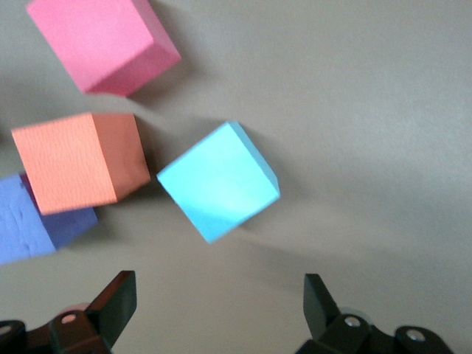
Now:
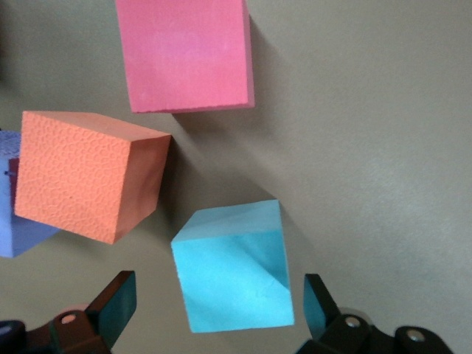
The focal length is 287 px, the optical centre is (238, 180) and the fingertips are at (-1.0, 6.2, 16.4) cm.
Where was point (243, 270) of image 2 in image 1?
[224, 175]
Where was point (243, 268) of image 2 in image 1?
[224, 173]
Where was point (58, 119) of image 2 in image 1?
[37, 125]
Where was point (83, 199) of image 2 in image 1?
[80, 174]
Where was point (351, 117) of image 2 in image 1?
[258, 25]
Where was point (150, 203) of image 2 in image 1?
[140, 171]
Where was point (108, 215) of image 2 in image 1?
[102, 177]
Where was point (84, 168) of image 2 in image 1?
[70, 151]
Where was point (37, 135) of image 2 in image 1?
[28, 145]
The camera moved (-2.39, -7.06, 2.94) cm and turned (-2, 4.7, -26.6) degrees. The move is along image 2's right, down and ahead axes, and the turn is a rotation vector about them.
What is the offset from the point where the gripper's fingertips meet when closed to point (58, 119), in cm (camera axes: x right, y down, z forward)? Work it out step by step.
In image 1: (37, 125)
Lens distortion: small
With the camera's turn undone = (37, 125) rotated by (2, -4.7, 26.6) degrees = (51, 15)
Disparity in y = 15 - 119 = -104 px
Pixels from centre = 15 - 180 = -165 px
Depth = (focal length · move down - pixels from centre · move ahead) / disparity = (287 · (-7.06) - (-165) · 2.94) / (-104) = (-2026.22 - (-485.1)) / (-104) = -1541.12 / (-104) = 14.8 cm
Right of the camera = (x - centre x) · depth / focal length = (58 - 238) · 14.8 / 287 = -9.3 cm
Down from the camera = (y - centre y) · depth / focal length = (119 - 180) · 14.8 / 287 = -3.1 cm
From the fingertips = (right, down, depth) - fingertips = (-9.3, -3.1, 14.8) - (-1.0, 6.2, 16.4) = (-8.3, -9.3, -1.6) cm
Between the fingers? no
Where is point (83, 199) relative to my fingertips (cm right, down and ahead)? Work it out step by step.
In image 1: (80, 174)
Lens distortion: small
With the camera's turn undone = (80, 174) rotated by (2, -4.7, 26.6) degrees = (71, 84)
Disparity in y = 84 - 199 = -115 px
Pixels from centre = 84 - 180 = -96 px
Depth = (focal length · move down - pixels from centre · move ahead) / disparity = (287 · (-7.06) - (-96) · 2.94) / (-115) = (-2026.22 - (-282.24)) / (-115) = -1743.98 / (-115) = 15.2 cm
Right of the camera = (x - centre x) · depth / focal length = (83 - 238) · 15.2 / 287 = -8.2 cm
Down from the camera = (y - centre y) · depth / focal length = (199 - 180) · 15.2 / 287 = 1.0 cm
From the fingertips = (right, down, depth) - fingertips = (-8.2, 1.0, 15.2) - (-1.0, 6.2, 16.4) = (-7.2, -5.2, -1.2) cm
Between the fingers? no
